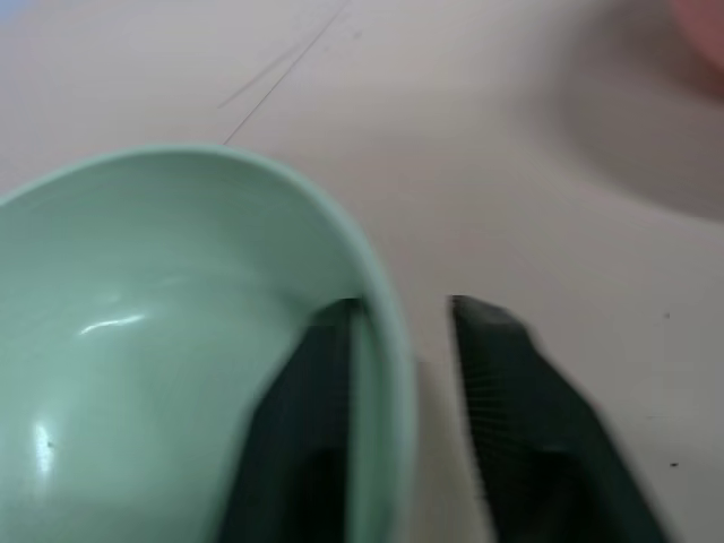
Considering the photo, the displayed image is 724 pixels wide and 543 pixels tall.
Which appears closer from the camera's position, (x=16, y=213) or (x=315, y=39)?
(x=16, y=213)

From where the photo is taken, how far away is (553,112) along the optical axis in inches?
6.29

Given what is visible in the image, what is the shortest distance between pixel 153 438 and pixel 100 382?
1.00 inches

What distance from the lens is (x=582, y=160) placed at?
0.478 feet

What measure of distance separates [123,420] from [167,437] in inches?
0.61

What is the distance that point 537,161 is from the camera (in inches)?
5.92

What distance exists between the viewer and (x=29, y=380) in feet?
0.430

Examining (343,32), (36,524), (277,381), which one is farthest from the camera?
(343,32)

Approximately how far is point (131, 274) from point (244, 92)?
0.130 metres

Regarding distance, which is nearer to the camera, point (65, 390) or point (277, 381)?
point (277, 381)

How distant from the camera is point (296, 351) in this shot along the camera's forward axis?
7.8 cm

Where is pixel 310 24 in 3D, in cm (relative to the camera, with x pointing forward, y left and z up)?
(24.6, 2.9, 13.9)

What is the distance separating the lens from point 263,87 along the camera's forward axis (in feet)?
0.733

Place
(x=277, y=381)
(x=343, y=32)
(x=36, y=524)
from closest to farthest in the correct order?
(x=277, y=381) → (x=36, y=524) → (x=343, y=32)

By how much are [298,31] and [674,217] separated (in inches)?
8.24

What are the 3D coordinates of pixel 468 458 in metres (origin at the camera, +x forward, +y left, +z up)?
(0.073, -0.018, -0.031)

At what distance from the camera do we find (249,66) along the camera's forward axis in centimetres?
23.8

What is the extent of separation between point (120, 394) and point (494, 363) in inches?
4.38

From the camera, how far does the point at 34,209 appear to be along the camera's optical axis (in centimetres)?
12.3

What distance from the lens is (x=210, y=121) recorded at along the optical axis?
0.222 meters

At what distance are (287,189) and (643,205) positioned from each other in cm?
10.4

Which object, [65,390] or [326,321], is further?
[65,390]

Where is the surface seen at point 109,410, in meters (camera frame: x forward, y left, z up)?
(0.130, 0.074, -0.040)
